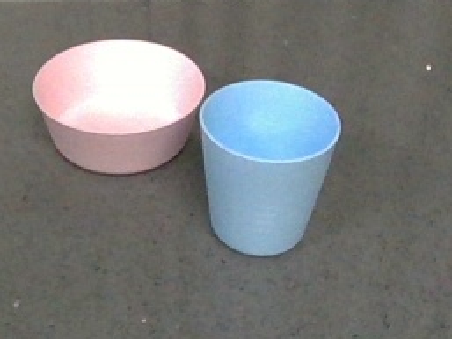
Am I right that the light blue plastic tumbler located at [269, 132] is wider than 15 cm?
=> Nope.
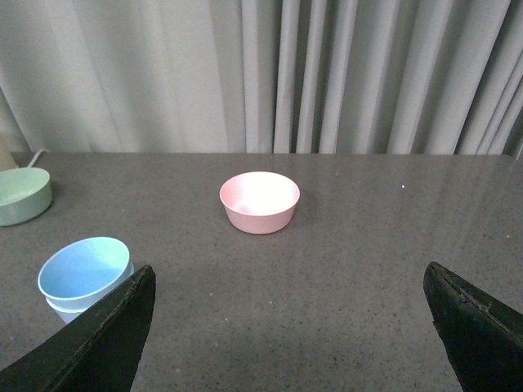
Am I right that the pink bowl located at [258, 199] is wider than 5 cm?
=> Yep.
